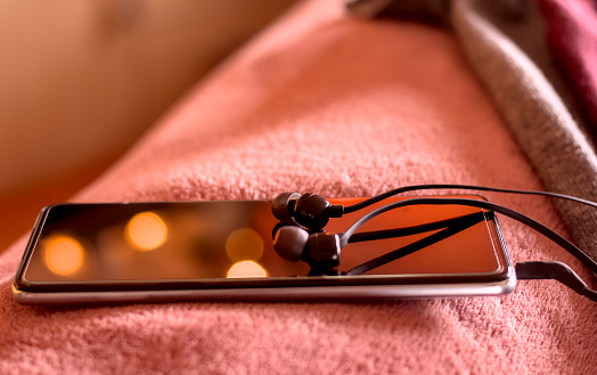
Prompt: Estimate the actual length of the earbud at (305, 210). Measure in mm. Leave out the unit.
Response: 25

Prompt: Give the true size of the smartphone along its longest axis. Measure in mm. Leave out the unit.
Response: 160

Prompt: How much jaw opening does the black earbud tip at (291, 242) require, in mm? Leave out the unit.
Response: 11

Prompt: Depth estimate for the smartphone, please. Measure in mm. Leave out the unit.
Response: 273

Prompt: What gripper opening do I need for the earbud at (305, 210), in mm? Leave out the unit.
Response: 11

